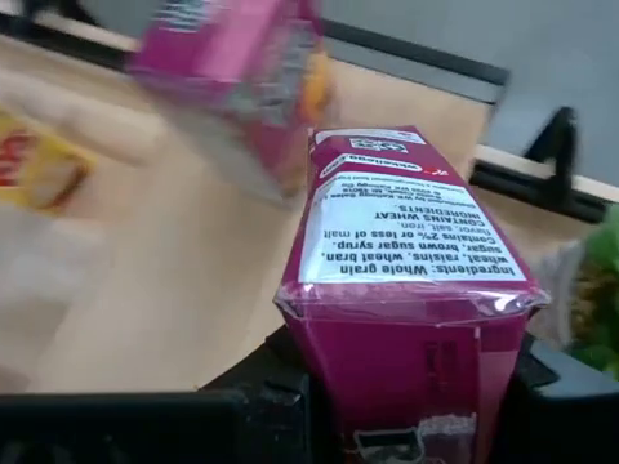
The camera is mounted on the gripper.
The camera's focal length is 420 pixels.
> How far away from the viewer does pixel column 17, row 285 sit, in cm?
44.5 centimetres.
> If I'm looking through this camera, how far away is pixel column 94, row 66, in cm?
49.6 centimetres.
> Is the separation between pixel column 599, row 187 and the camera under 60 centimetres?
Yep.
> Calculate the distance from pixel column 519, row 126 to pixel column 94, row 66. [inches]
44.6 inches.
